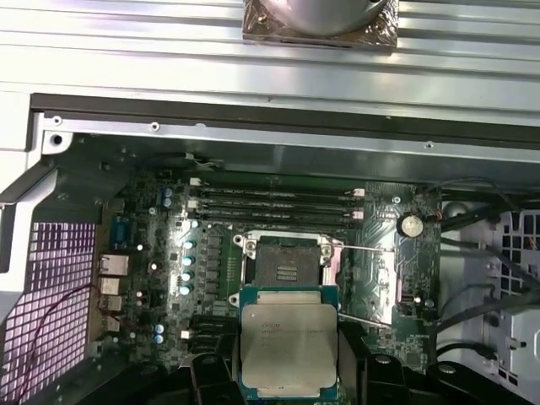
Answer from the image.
### Depth estimate for pixel x=227, y=170, please.
Options: 8 centimeters | 4 centimeters | 32 centimeters | 16 centimeters
32 centimeters

### which is nearer, pixel x=185, y=373 or pixel x=466, y=257
Options: pixel x=185, y=373 | pixel x=466, y=257
pixel x=185, y=373

### Please report the distance between the lens and pixel x=287, y=65.
Options: 35 centimeters | 4 centimeters | 16 centimeters | 8 centimeters
35 centimeters

### So how far away from us is pixel x=504, y=19 in this picture?
Options: 35 centimeters | 51 centimeters | 17 centimeters | 24 centimeters
35 centimeters

